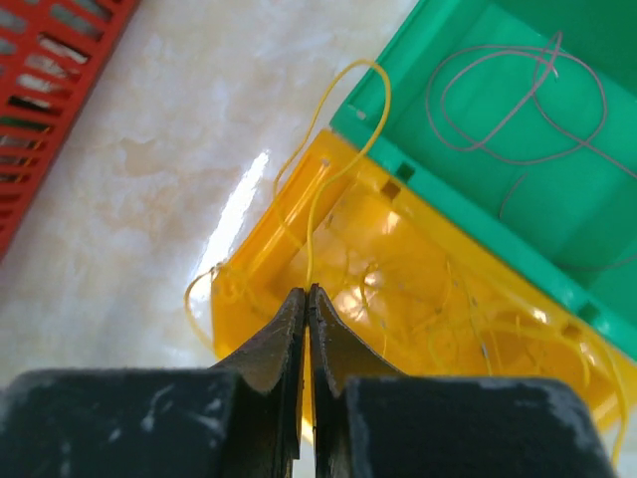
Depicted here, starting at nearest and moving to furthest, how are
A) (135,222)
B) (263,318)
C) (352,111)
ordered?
(352,111) < (263,318) < (135,222)

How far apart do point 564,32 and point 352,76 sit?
4.50 inches

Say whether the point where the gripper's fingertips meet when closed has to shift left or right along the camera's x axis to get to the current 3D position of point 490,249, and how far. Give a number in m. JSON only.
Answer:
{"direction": "right", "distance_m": 0.073}

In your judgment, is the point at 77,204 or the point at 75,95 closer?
the point at 75,95

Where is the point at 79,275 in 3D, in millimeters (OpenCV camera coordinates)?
(-191, 26, 309)

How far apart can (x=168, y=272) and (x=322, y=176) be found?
0.494 feet

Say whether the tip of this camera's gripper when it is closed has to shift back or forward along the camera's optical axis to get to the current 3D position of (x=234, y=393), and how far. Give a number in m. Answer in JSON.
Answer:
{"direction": "back", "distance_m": 0.117}

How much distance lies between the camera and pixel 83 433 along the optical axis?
30 millimetres

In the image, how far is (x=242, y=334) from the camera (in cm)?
20.5

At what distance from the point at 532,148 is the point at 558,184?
0.024 metres

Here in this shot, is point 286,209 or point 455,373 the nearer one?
point 286,209

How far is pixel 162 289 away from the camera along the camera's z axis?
0.949ft

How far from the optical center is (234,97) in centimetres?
26.5

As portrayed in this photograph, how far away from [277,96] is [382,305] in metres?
0.152

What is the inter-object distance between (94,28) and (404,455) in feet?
1.048

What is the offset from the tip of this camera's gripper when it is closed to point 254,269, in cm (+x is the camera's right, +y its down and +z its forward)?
(-3.2, -0.5, 7.1)

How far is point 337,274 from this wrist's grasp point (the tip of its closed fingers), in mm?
103

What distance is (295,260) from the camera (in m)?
0.256

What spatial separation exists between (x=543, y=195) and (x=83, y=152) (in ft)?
1.060

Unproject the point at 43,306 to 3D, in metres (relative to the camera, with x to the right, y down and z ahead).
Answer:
(-0.229, 0.053, 0.321)

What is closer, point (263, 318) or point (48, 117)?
point (263, 318)

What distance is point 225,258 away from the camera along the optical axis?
27.4 centimetres

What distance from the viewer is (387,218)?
0.239 m

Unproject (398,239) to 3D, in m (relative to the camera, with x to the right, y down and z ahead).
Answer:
(0.049, -0.002, 0.238)

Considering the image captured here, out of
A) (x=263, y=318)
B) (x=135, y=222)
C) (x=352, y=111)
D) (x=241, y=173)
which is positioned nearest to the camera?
(x=352, y=111)

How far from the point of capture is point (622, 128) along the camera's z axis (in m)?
0.205

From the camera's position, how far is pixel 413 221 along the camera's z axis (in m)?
0.161
